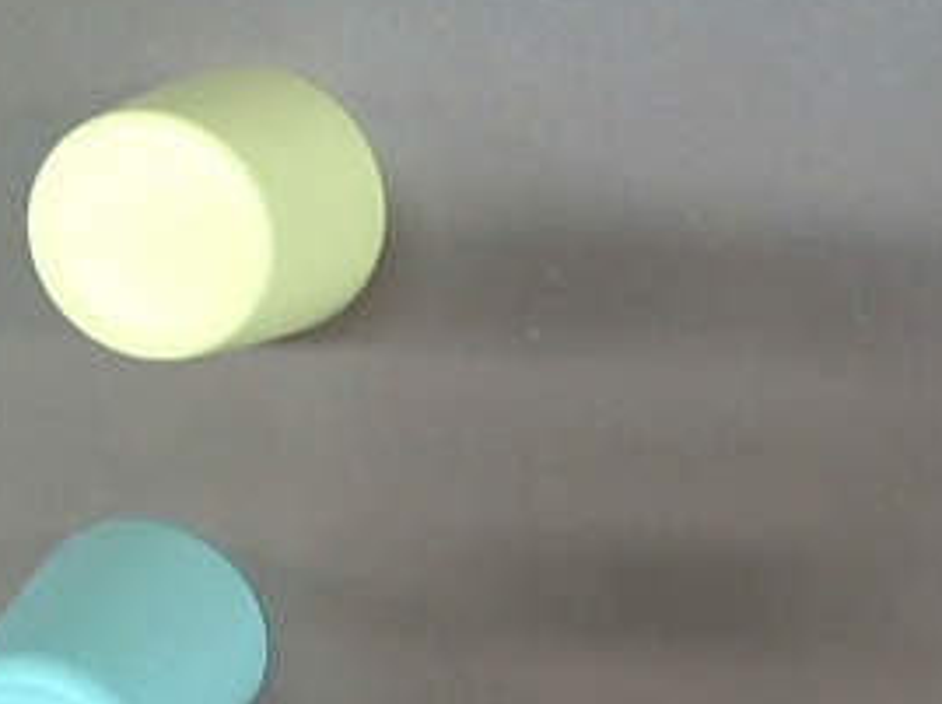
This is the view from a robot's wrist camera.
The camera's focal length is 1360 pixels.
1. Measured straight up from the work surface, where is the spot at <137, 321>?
81 mm
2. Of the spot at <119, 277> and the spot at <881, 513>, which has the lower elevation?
the spot at <881, 513>
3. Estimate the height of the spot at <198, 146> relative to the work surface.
81 mm
